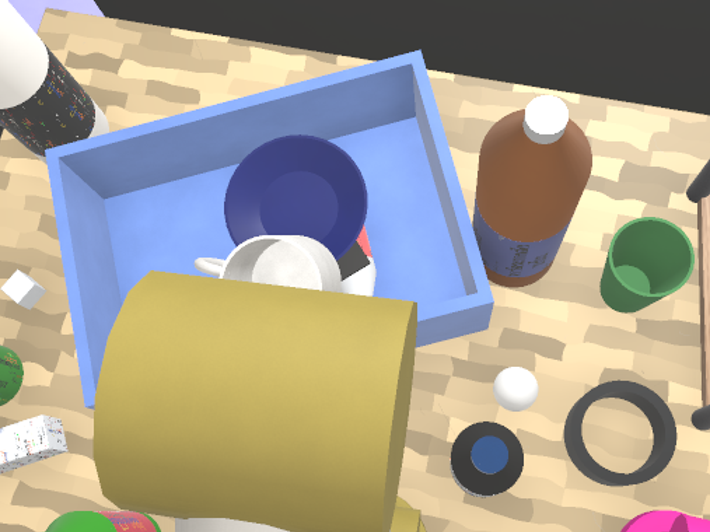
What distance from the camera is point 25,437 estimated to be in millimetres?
854

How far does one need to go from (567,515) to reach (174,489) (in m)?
0.614

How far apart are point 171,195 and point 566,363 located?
0.459 m

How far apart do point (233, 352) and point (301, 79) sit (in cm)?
73.3

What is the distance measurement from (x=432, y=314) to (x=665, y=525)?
290 mm

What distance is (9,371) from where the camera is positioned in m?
0.884

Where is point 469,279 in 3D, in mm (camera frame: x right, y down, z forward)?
(108, 13, 815)

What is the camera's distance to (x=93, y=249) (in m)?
0.882

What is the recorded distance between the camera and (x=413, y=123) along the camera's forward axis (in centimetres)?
95.1

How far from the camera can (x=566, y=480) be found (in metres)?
0.834

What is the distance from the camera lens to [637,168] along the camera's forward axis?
91.4cm

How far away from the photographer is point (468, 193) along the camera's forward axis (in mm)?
926

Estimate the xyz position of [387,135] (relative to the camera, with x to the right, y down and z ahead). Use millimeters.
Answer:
(35, -143, 951)

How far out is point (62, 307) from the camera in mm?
937

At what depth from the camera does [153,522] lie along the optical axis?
853mm

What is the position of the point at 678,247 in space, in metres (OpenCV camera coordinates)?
(0.296, -0.017, 0.791)
